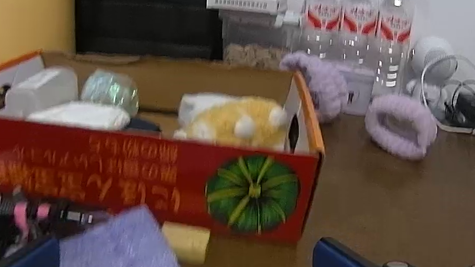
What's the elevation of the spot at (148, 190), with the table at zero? around 3.1 cm
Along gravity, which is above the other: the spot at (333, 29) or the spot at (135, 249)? the spot at (333, 29)
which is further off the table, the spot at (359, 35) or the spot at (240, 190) the spot at (359, 35)
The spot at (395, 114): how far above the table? around 4.4 cm
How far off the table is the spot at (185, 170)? around 5.0 cm
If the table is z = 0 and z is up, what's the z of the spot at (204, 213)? around 2.0 cm
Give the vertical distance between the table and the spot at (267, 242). around 0.0 cm
